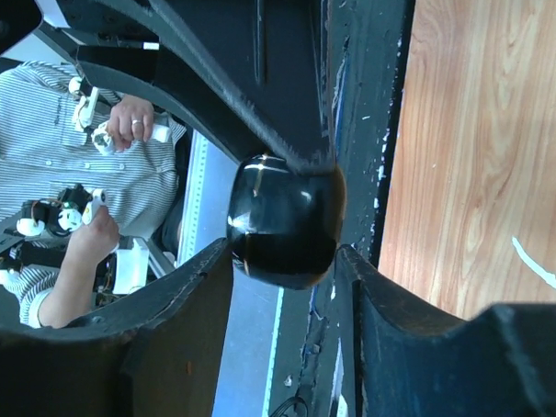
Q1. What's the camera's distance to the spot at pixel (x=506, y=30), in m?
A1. about 0.208 m

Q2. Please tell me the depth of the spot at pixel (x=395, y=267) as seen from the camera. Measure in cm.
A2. about 26.8 cm

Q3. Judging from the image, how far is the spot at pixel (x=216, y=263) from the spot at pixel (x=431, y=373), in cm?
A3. about 8.8 cm

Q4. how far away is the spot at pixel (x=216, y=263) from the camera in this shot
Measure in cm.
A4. about 12.9 cm

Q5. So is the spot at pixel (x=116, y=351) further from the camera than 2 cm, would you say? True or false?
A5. true

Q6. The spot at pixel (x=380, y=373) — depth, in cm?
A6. about 7.2 cm

